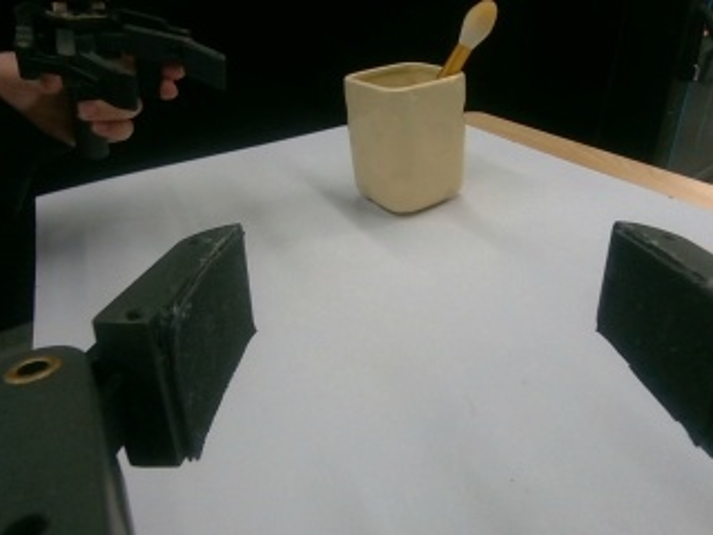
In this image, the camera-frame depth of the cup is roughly 37.3 cm.
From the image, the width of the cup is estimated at 9.9 cm.
